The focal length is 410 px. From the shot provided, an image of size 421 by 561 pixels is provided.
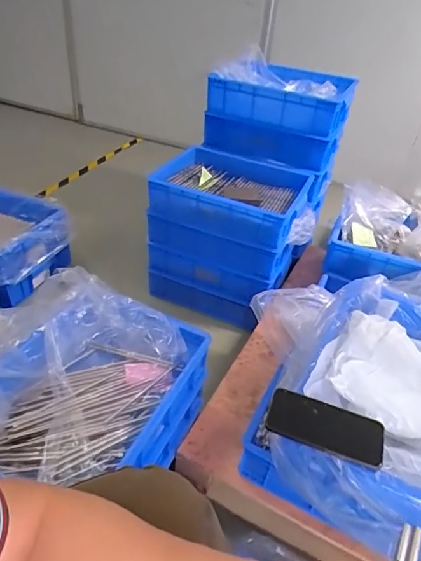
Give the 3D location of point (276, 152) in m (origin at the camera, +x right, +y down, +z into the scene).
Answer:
(0.197, -0.384, 1.238)

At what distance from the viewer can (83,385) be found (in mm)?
797

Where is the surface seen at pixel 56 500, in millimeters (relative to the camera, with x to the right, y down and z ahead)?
(-124, 177, 331)

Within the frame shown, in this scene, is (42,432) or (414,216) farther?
(414,216)

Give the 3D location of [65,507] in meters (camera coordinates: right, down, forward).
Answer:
(-0.116, 0.181, 0.330)

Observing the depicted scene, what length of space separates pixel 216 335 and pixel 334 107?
28.27 inches

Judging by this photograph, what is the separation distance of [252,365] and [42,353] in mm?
503

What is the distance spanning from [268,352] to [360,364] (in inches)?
15.27

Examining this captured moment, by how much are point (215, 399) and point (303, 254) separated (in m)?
0.66

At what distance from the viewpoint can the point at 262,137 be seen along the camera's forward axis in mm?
1218

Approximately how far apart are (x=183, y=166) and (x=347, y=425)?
893 mm

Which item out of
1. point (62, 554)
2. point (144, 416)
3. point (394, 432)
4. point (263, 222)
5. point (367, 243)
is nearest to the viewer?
point (62, 554)

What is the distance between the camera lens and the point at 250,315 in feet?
4.05

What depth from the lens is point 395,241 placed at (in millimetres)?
1147

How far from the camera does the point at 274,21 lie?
1731 millimetres

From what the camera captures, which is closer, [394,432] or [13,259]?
[394,432]

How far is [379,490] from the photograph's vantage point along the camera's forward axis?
54.7cm

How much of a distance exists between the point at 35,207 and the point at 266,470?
43.08 inches

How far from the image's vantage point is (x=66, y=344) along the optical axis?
0.82m

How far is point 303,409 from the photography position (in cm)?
60.7

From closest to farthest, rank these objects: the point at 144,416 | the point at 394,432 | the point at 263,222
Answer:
the point at 394,432
the point at 144,416
the point at 263,222

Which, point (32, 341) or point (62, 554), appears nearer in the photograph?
point (62, 554)

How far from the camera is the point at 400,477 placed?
0.55 meters
